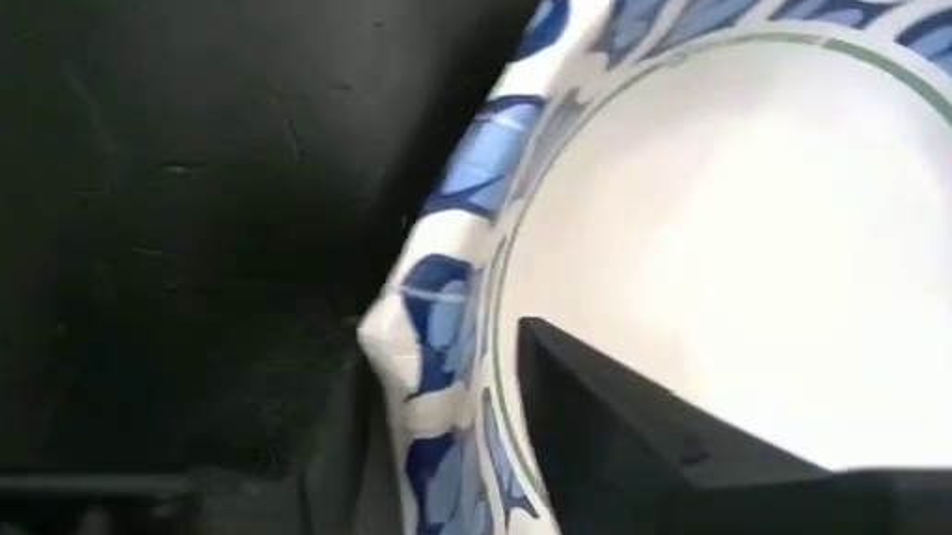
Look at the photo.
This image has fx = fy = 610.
### Homework: in the wrist camera image, how far above or below the gripper axis is the bowl located at 761,248? A rough figure will do. Don't use digits.
Up: one centimetre

### How far forward along the gripper's axis does the bowl located at 761,248 sit relative to the gripper's fingertips? A rough figure will do. Don't use digits.
Two centimetres

### The bowl located at 761,248 sits on which side of the fingers, left or right?
Right

